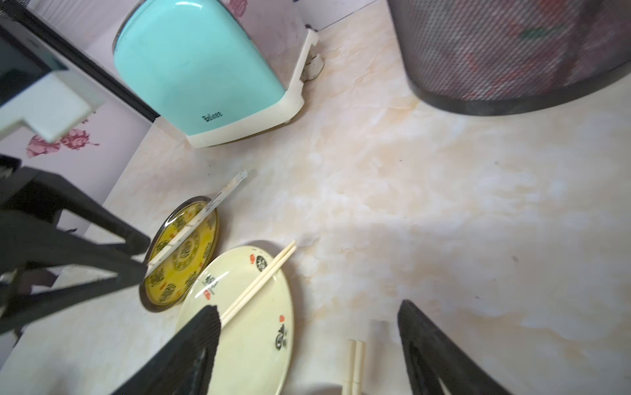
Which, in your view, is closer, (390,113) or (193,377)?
(193,377)

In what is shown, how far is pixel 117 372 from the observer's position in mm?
278

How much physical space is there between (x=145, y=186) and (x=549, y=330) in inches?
25.99

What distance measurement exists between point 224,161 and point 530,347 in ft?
1.329

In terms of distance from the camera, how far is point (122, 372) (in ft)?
0.902

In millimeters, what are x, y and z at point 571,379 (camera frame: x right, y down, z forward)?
(135, 91, 113)

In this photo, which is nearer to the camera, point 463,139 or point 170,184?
point 463,139

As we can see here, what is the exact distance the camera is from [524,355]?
0.408 feet

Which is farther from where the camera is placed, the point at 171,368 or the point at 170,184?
the point at 170,184

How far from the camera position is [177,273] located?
0.305 m

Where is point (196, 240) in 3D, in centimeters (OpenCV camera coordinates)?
(-16.1, 6.7, 32.0)

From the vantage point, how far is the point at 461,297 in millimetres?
149

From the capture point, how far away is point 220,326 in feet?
0.324

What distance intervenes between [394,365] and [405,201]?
0.116 m

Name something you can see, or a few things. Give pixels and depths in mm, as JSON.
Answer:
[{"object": "packaging", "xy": [214, 203], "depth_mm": 303}]

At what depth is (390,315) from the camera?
0.538 ft

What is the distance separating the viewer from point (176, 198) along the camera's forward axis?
41.7cm
